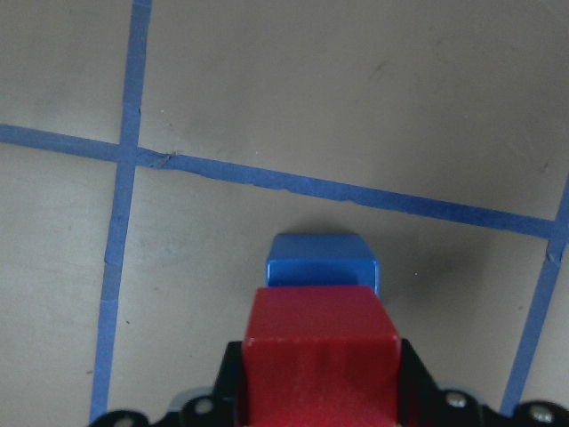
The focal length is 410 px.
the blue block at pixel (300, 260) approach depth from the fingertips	2.2 cm
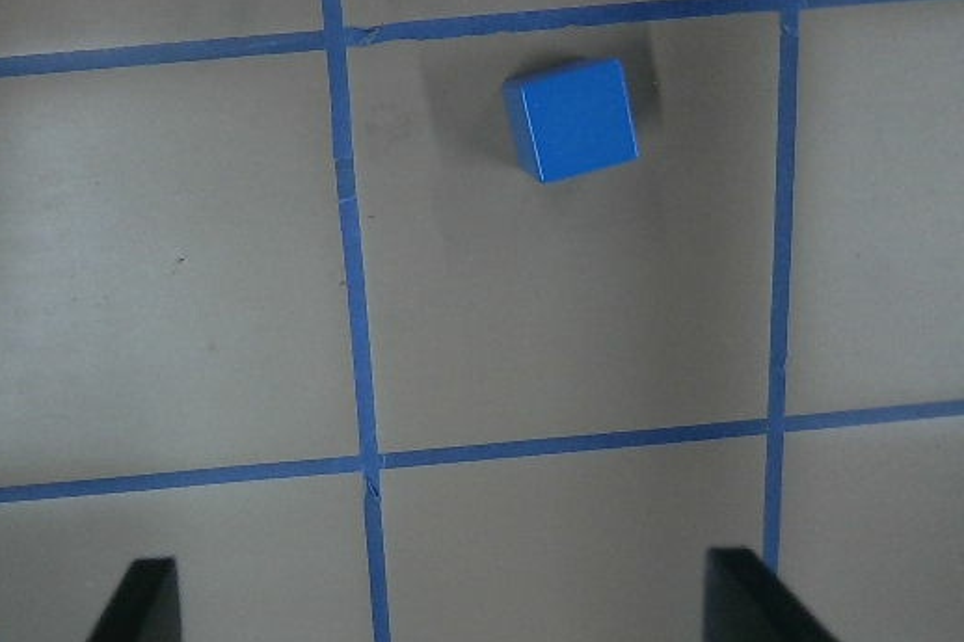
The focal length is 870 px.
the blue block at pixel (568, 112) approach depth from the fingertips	26.0 cm
